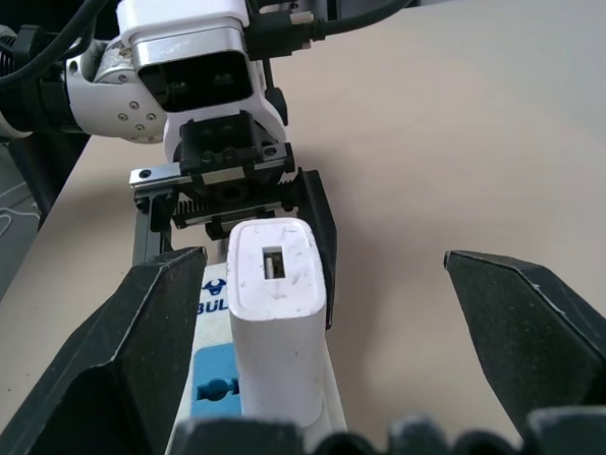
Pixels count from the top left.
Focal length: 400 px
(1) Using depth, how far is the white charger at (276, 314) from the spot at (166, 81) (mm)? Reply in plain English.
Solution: 102 millimeters
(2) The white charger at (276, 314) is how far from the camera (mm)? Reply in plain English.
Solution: 105 millimeters.
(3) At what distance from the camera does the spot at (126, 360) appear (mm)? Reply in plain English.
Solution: Around 60 millimeters.
